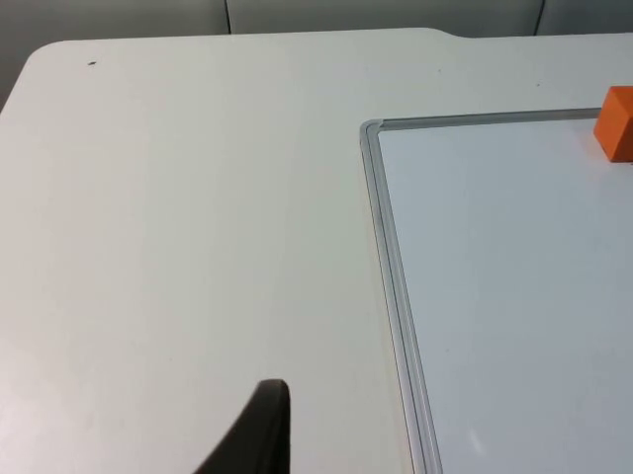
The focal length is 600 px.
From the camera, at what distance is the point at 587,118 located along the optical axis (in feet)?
2.002

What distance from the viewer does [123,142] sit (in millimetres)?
594

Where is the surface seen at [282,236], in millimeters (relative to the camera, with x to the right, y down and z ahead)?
(-32, -10, 509)

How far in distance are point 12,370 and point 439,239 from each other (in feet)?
1.098

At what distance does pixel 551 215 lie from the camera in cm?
52.0

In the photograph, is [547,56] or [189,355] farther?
[547,56]

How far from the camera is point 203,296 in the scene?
46.5cm

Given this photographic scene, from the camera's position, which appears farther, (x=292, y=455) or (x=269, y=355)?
(x=269, y=355)

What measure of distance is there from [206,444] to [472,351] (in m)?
0.194

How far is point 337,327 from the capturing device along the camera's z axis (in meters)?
0.448

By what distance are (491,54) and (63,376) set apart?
55.9 cm

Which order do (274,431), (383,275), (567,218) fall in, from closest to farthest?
1. (274,431)
2. (383,275)
3. (567,218)

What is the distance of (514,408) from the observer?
40.5cm

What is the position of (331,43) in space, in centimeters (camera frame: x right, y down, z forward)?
(1.4, -24.1, 71.9)

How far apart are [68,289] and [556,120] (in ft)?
1.562

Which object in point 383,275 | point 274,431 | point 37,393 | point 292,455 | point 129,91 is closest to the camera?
point 274,431

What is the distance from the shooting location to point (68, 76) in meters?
0.675

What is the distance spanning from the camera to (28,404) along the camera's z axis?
40.3 cm

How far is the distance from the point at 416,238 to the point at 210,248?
0.172 m

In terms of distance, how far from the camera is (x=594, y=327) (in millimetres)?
446

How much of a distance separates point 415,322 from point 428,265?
0.187 ft

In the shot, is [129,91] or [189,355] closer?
[189,355]

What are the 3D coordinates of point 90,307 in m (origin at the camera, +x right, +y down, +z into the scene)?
(-0.172, 0.045, 0.457)
